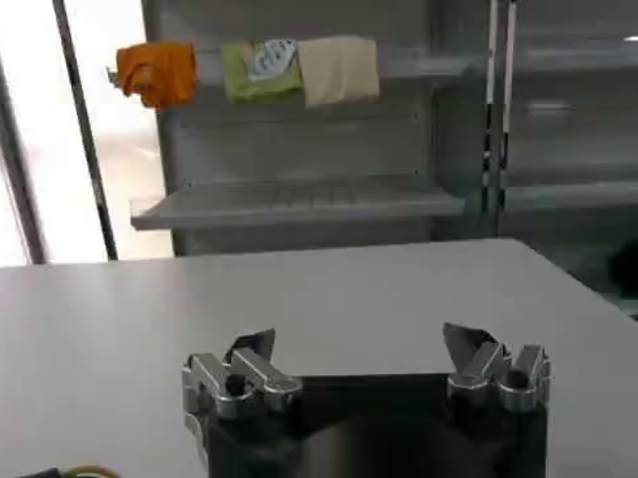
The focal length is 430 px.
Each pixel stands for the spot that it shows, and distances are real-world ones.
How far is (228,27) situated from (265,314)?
1.260 m

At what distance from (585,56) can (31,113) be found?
6.236ft

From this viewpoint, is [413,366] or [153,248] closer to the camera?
[413,366]

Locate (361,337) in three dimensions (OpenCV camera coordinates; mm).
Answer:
(39, 89, 388)

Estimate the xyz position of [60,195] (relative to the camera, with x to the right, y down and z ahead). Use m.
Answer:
(-1.037, -0.175, 1.809)

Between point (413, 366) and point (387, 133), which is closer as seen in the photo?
point (413, 366)

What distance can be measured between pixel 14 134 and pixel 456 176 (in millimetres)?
1676

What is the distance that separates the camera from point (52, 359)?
393mm

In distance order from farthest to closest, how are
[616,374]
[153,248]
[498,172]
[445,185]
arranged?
[153,248] → [445,185] → [498,172] → [616,374]

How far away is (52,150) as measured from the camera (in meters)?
1.759

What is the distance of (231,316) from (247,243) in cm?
112.8

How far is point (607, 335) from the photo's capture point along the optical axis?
356 mm

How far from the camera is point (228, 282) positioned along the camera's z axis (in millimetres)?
535

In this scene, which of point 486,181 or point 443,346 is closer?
point 443,346

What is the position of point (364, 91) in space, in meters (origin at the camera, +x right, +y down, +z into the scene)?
(0.116, -0.370, 1.080)

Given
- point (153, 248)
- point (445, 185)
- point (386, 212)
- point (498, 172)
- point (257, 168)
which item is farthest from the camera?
point (153, 248)

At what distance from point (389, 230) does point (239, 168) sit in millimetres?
566

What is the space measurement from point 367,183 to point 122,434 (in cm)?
118.8

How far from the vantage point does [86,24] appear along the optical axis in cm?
160.4

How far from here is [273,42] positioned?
107.3 cm

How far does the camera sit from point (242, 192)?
1386 mm

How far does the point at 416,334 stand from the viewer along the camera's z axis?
385 millimetres

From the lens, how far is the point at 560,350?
341 millimetres
